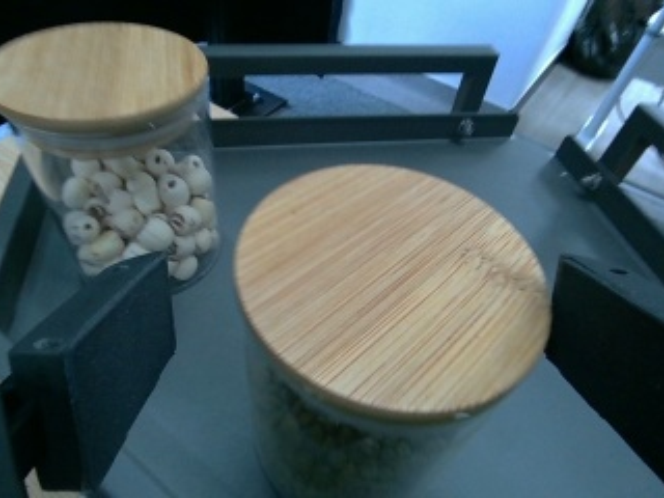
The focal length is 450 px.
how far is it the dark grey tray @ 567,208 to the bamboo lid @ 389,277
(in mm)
201

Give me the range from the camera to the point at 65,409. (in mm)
61

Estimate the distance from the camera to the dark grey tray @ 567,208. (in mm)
254

